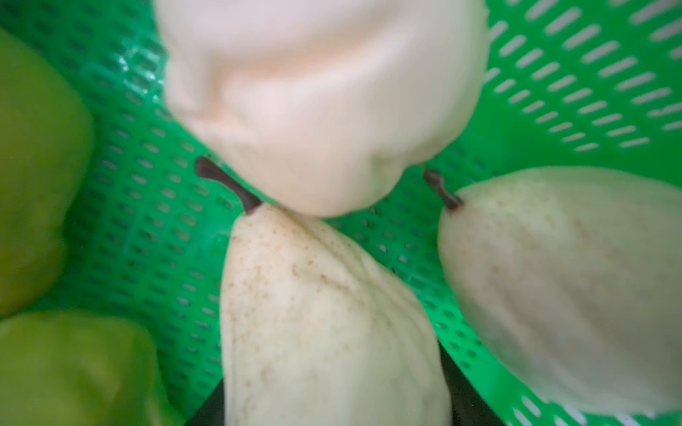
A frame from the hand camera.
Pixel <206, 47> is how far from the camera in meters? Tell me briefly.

About 0.04m.

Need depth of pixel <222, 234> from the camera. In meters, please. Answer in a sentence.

I'd say 0.10m.

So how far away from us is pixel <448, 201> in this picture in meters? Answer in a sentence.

That's 0.08m.

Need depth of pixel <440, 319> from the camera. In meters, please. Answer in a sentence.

I'd estimate 0.12m.

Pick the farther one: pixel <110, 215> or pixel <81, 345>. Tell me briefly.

Pixel <110, 215>, by depth.

